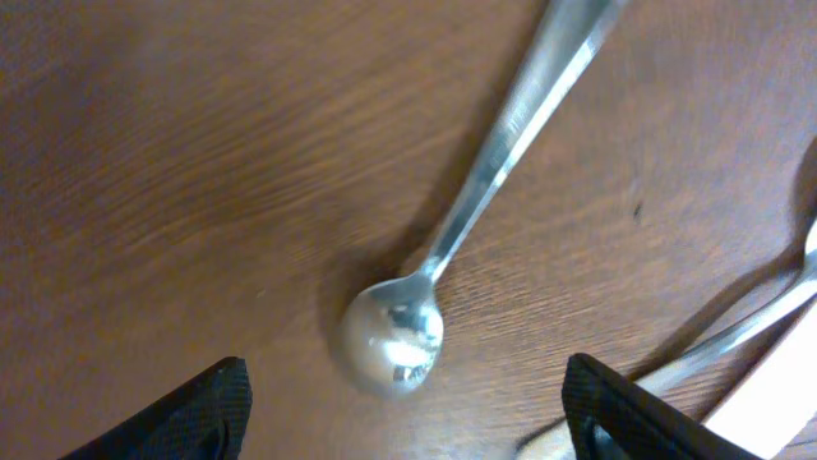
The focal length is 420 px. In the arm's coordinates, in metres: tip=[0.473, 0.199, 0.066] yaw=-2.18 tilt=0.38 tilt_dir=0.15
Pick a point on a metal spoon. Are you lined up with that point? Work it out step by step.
Metal spoon: at (392, 320)
Spot straight below the gripper: (455, 283)
Error right in the image ≈ -0.021 m
Error up in the image ≈ -0.012 m
Image right, in the arm's axes = (cos(yaw), sin(yaw)) = (cos(-2.18), sin(-2.18)) = (-0.572, -0.820)
Image up, in the arm's axes = (-sin(yaw), cos(yaw)) = (0.820, -0.572)
Move = error right · image right + error up · image up = -0.021 · (-0.572, -0.820) + (-0.012) · (0.820, -0.572) = (0.002, 0.024) m
Target = tip + move = (0.473, 0.199) + (0.002, 0.024) = (0.475, 0.223) m
Distance to move = √(0.002² + 0.024²) = 0.024 m
Lined up (within 0.02 m)? 0.024 ≥ 0.02, so no
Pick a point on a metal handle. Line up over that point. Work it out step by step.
Metal handle: at (577, 23)
Spot straight below the gripper: (455, 283)
Error right in the image ≈ 0.037 m
Error up in the image ≈ 0.093 m
Image right, in the arm's axes = (cos(yaw), sin(yaw)) = (cos(-2.18), sin(-2.18)) = (-0.572, -0.820)
Image up, in the arm's axes = (-sin(yaw), cos(yaw)) = (0.820, -0.572)
Move = error right · image right + error up · image up = 0.037 · (-0.572, -0.820) + 0.093 · (0.820, -0.572) = (0.055, -0.084) m
Target = tip + move = (0.473, 0.199) + (0.055, -0.084) = (0.528, 0.115) m
Distance to move = √(0.055² + (-0.084)²) = 0.100 m
Lined up before moving (within 0.02 m)? 0.100 ≥ 0.02, so no
